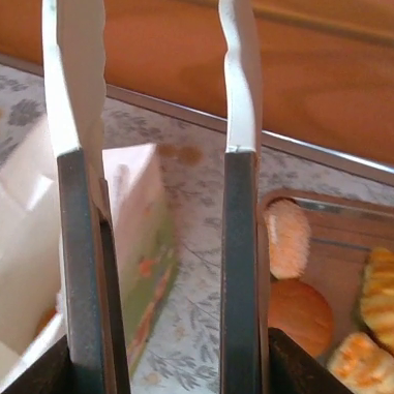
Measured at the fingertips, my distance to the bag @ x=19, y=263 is 289 millimetres.
